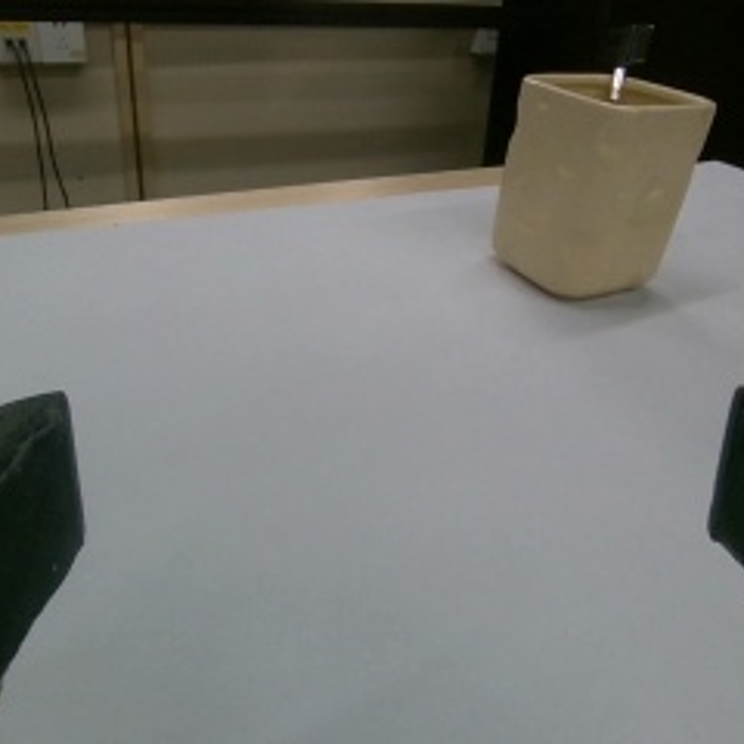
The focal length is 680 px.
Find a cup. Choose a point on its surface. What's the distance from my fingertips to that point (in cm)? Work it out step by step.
Where the fingertips would meet: at (386, 417), depth ≈ 11.4 cm
Cup: at (599, 184), depth ≈ 34.3 cm
Forward = object depth - fingertip depth = 34.3 - 11.4 = 22.9 cm
Right of the fingertips ≈ 12.9 cm
Down from the fingertips ≈ -10.4 cm
Total distance = sqrt(forward^2 + right^2 + down^2) = sqrt(22.9^2 + 12.9^2 + (-10.4)^2) = 28.3 cm
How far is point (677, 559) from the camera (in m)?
0.23
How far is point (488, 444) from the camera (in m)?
0.27
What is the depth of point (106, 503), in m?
0.23
